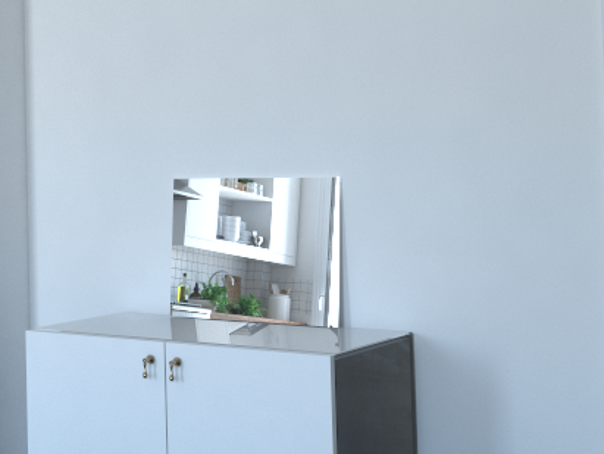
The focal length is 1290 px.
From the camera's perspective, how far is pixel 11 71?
200 inches

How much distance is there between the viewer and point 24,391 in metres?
5.19

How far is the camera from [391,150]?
435cm

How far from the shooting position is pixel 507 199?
4162 mm

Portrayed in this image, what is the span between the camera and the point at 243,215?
15.2 ft

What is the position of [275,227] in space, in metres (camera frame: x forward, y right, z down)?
(4.57, -0.09, 0.00)

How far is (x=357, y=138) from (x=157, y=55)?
2.94ft

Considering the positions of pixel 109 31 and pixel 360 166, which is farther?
pixel 109 31

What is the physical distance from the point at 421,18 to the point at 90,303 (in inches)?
68.6

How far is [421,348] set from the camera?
435 centimetres

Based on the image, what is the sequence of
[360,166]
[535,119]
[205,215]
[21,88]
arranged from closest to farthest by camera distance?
[535,119], [360,166], [205,215], [21,88]

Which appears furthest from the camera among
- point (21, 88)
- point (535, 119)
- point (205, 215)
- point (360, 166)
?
point (21, 88)

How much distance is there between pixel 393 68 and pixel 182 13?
2.90 feet

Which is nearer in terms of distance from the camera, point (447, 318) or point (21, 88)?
point (447, 318)

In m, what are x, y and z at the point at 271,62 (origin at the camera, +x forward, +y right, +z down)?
(4.56, -0.11, -0.58)

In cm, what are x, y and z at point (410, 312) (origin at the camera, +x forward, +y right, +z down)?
(436, 35, 27)

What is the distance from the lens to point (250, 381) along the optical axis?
4.02m

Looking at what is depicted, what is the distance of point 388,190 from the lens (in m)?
4.36

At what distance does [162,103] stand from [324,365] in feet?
4.57

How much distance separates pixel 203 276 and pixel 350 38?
102 cm

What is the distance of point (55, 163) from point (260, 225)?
100 cm

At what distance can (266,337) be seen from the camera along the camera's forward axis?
6371mm

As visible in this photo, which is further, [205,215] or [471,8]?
[205,215]
